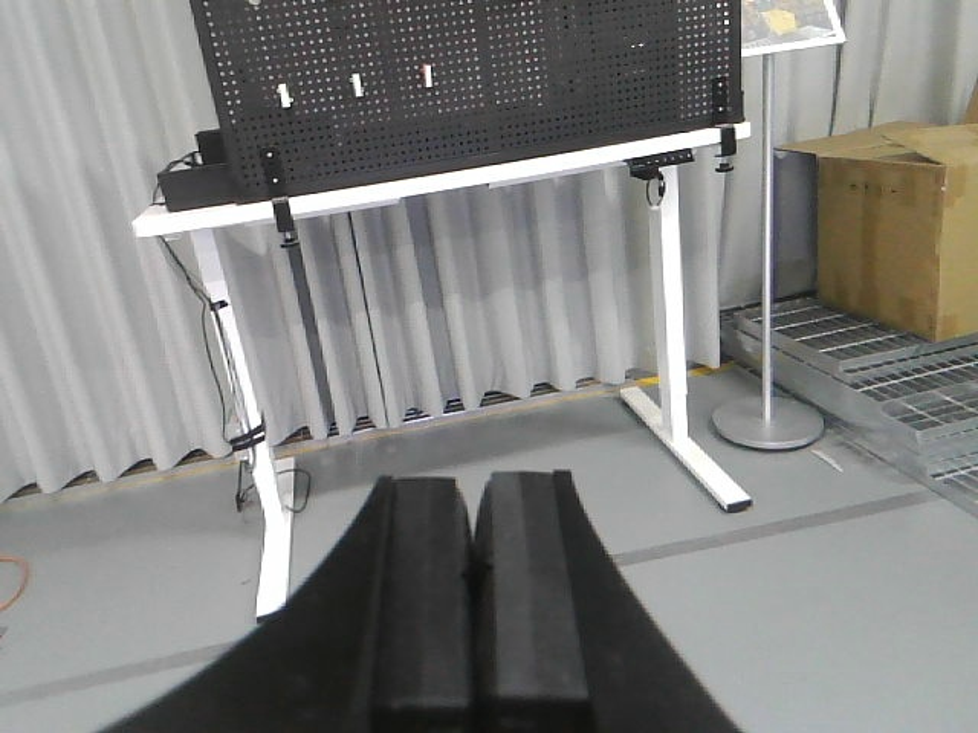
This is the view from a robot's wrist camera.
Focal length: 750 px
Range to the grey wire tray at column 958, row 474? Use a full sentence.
From where the picture was taken, the grey wire tray at column 958, row 474 is about 168.9 centimetres away.
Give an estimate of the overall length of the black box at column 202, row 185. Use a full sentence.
Physically, the black box at column 202, row 185 is about 12.1 centimetres in length.
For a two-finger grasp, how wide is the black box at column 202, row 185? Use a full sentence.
For the black box at column 202, row 185, the width is 7.2 centimetres.
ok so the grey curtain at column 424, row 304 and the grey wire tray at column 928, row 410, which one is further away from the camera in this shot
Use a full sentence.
Of the two, the grey curtain at column 424, row 304 and the grey wire tray at column 928, row 410, the farther is the grey curtain.
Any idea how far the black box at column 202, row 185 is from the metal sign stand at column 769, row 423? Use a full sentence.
The real-world distance between the black box at column 202, row 185 and the metal sign stand at column 769, row 423 is approximately 150.4 centimetres.
